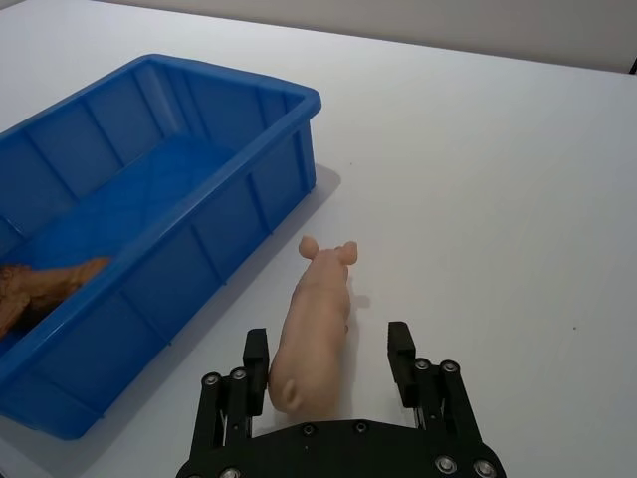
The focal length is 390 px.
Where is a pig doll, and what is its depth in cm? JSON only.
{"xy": [304, 383], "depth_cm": 16.1}
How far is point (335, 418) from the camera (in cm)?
18.9
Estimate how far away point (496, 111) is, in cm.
34.0
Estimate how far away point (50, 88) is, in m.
0.48
